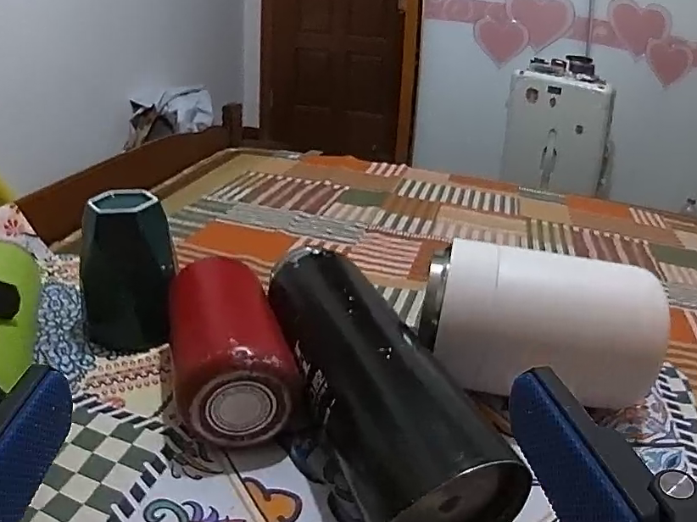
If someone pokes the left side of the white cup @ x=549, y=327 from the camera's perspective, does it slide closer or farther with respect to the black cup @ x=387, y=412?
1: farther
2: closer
1
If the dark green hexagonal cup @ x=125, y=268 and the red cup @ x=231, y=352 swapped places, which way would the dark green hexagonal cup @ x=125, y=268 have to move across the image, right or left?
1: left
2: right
2
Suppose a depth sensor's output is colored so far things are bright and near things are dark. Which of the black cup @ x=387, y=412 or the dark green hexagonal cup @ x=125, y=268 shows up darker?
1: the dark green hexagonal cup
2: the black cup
2
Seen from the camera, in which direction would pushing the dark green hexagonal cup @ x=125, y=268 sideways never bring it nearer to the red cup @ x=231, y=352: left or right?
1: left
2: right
1
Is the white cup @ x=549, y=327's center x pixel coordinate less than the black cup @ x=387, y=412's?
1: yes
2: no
2
